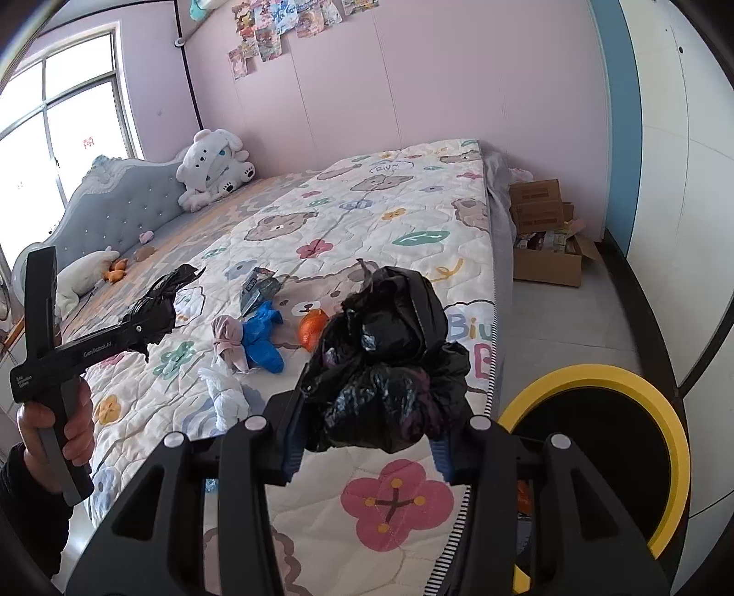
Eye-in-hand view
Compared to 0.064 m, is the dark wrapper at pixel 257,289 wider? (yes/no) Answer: No
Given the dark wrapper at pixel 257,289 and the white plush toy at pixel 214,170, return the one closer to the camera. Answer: The dark wrapper.
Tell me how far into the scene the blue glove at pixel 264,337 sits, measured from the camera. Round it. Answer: The camera is 35 cm from the blue glove at pixel 264,337.
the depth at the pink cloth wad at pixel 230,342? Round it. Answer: I'd estimate 33 cm.
